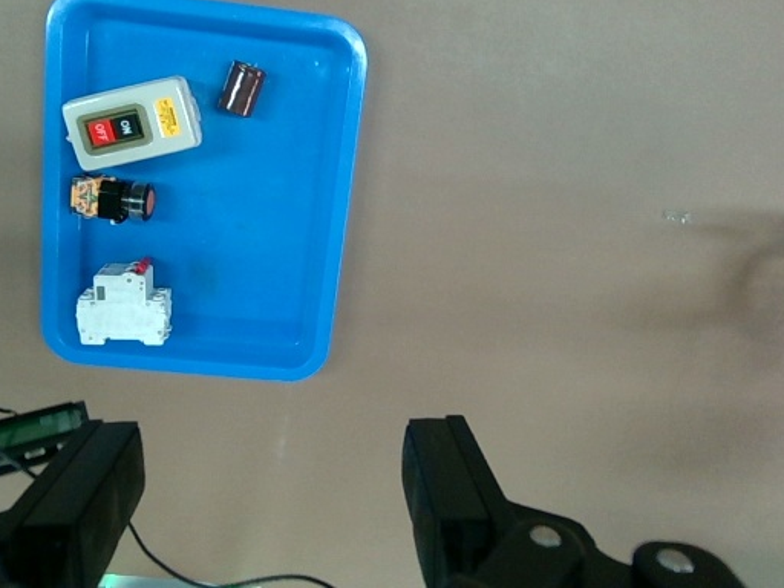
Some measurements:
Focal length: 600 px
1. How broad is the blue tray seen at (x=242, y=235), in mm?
261 mm.
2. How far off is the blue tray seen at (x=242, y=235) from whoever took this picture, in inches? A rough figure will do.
22 in.
